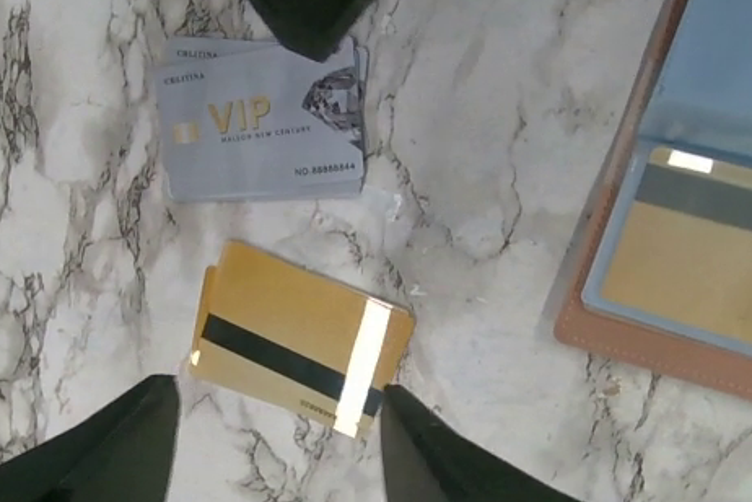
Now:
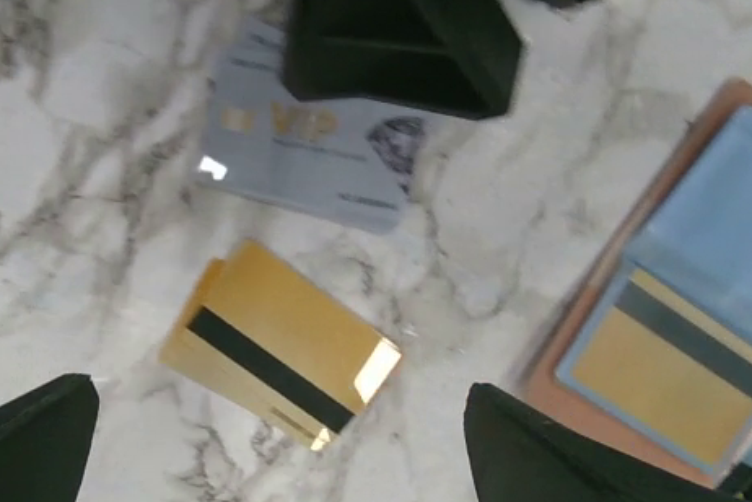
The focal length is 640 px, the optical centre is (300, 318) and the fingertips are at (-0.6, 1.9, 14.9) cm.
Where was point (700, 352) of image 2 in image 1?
out of view
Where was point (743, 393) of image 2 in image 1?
out of view
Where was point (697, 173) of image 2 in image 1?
[696, 2]
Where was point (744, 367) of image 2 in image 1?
out of view
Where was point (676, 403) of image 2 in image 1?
out of view
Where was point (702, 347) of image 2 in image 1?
out of view
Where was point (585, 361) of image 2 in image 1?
[615, 276]
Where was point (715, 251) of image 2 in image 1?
out of view
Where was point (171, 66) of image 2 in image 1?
[126, 105]
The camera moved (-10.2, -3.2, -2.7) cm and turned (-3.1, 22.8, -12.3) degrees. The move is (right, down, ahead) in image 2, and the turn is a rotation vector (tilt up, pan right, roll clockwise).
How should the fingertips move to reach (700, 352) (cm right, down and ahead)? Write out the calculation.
In image 1: out of view, so can't triangulate
Depth by eye: about 27.9 cm
Right of the camera: about 17.7 cm
Down from the camera: about 1.5 cm
From the fingertips = (right, down, depth) - fingertips = (17.7, 1.5, 27.9) - (-0.6, 1.9, 14.9) = (18.3, -0.4, 13.0) cm
Between the fingers? no
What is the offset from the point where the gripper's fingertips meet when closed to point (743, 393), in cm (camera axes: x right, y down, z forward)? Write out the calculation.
In image 1: out of view, so can't triangulate
Depth by eye: about 28.4 cm
Right of the camera: about 19.9 cm
Down from the camera: about 3.4 cm
From the fingertips = (right, down, depth) - fingertips = (19.9, 3.4, 28.4) - (-0.6, 1.9, 14.9) = (20.5, 1.5, 13.5) cm
Between the fingers? no
